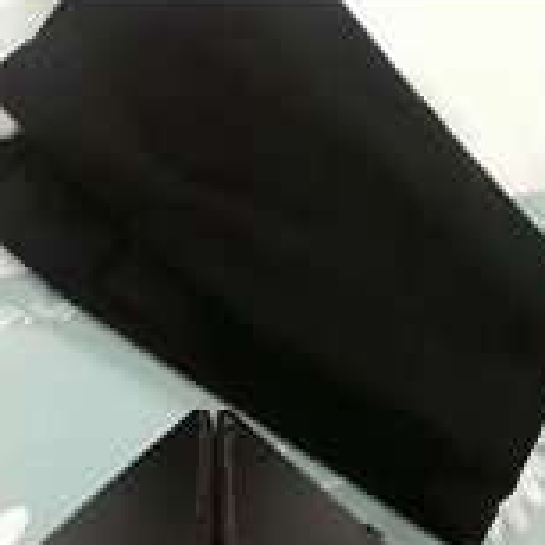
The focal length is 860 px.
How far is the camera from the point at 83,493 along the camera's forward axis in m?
0.372

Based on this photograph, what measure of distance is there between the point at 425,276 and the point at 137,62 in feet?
0.589

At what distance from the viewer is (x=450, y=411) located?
17.35 inches

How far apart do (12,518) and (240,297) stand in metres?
0.139

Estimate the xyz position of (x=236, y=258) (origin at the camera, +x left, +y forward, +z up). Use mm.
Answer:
(16, 394, 7)

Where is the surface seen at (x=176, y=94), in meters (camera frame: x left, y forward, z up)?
(0.043, 0.384, 0.080)

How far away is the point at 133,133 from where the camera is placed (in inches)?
14.70

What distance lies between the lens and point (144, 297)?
1.256 feet

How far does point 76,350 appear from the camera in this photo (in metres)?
0.378

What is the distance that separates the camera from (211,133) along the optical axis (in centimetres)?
39.0

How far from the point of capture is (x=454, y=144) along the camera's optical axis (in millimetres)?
467

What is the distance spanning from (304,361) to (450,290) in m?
0.094

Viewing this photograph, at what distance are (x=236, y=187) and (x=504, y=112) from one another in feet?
0.680

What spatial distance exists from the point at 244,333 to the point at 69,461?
99mm

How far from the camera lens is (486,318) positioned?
1.510 feet

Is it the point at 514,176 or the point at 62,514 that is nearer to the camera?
the point at 62,514

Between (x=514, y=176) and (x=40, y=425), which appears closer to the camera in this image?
(x=40, y=425)

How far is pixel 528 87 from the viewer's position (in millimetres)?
535

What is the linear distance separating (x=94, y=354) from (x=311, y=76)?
16.7cm

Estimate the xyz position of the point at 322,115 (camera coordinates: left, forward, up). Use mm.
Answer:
(-24, 416, 75)
